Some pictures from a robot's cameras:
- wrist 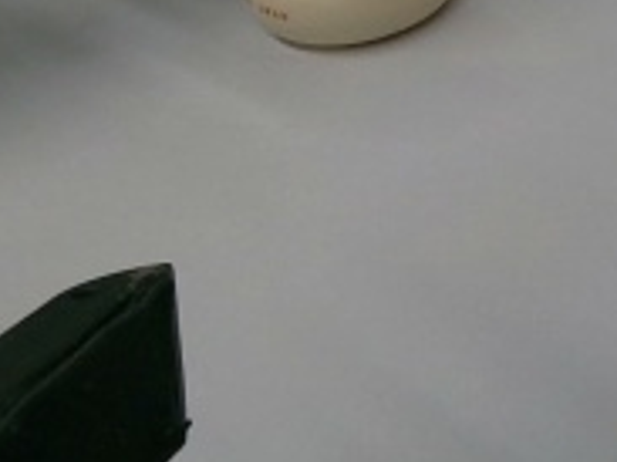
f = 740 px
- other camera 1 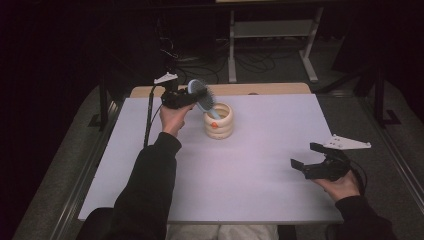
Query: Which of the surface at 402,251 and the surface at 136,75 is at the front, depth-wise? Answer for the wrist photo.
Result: the surface at 402,251
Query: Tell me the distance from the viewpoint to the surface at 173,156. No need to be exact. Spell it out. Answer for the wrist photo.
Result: thirty-one centimetres
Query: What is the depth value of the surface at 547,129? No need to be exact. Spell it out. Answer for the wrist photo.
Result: twenty-six centimetres
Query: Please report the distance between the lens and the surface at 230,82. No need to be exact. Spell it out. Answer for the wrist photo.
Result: thirty-four centimetres
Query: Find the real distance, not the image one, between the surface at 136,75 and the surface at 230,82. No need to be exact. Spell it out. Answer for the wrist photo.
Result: five centimetres
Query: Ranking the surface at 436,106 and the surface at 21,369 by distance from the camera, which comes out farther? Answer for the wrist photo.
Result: the surface at 436,106
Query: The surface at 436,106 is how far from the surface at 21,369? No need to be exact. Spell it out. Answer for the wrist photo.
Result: twenty-four centimetres
